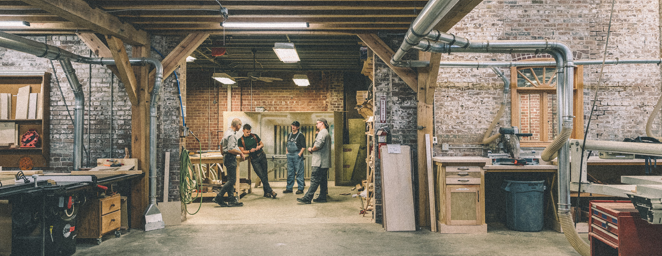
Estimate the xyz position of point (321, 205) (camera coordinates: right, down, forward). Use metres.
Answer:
(-0.17, 1.49, 6.71)

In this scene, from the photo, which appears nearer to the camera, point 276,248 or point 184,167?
point 276,248

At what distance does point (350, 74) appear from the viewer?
418 inches

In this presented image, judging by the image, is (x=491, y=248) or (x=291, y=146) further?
(x=291, y=146)

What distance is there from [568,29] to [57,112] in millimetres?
8122

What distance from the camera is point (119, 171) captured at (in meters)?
4.81

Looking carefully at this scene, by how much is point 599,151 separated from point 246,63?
8282 mm

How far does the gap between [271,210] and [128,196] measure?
7.44 feet

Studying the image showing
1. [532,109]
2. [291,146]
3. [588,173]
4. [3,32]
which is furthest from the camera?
[291,146]

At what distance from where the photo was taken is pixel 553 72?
685 centimetres

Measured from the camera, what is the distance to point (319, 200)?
711cm

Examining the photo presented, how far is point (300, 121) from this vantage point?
10.1 meters

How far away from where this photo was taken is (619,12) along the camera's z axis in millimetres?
5612

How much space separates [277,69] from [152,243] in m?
6.91

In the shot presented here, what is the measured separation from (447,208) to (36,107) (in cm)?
629

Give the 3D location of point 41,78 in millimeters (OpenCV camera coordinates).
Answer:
(-4433, -758, 5368)

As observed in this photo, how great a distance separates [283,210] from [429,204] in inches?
102

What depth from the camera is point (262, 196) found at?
766cm

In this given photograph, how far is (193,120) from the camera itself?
34.4ft

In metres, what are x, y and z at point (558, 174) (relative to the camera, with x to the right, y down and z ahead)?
(2.49, 0.51, 3.80)

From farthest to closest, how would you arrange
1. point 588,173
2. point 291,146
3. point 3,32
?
point 291,146, point 588,173, point 3,32

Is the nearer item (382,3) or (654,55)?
(382,3)

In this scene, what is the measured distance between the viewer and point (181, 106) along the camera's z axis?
5.58 metres
